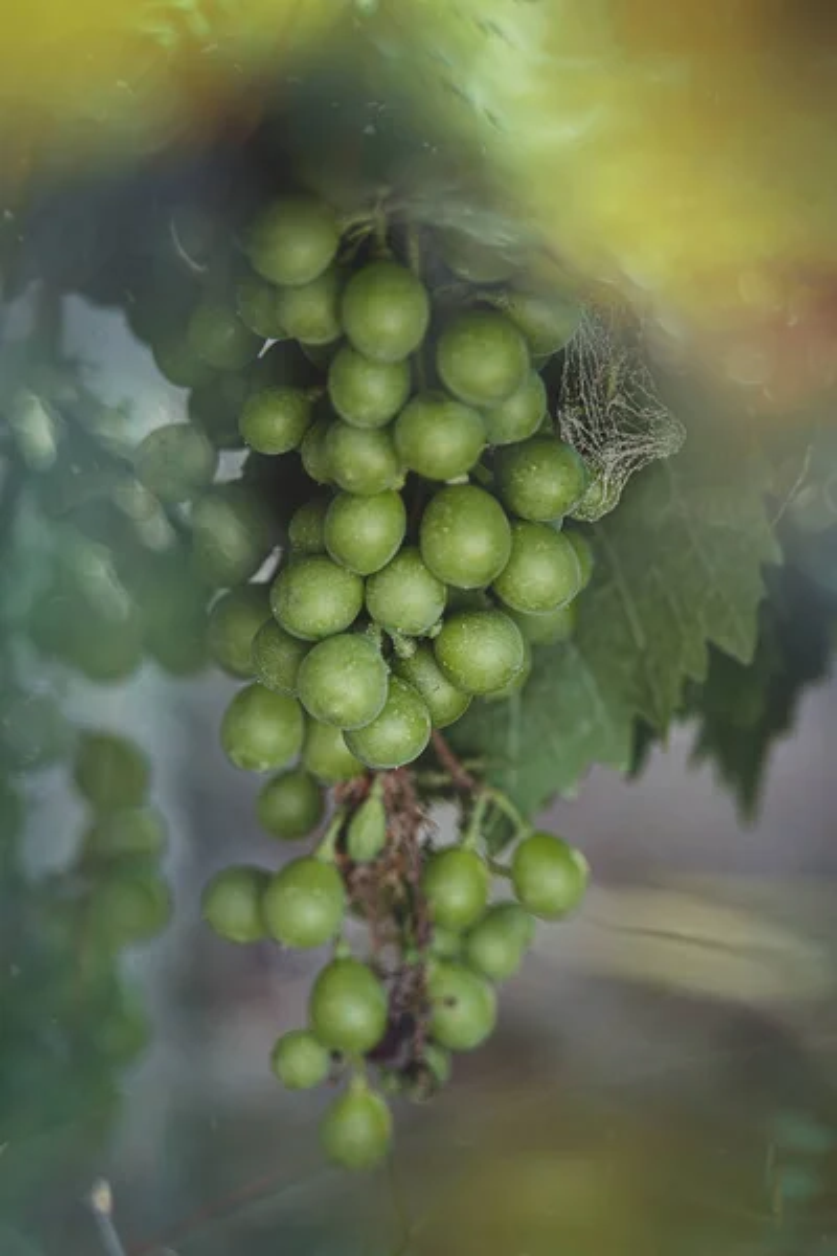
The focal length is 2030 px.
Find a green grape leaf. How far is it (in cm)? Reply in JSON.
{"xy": [637, 626], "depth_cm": 42.4}
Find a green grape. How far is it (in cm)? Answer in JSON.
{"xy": [465, 536], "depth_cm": 33.2}
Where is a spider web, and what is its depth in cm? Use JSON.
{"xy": [612, 413], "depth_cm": 35.0}
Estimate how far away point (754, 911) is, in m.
0.525
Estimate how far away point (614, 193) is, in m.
0.326
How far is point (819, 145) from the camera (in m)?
0.327
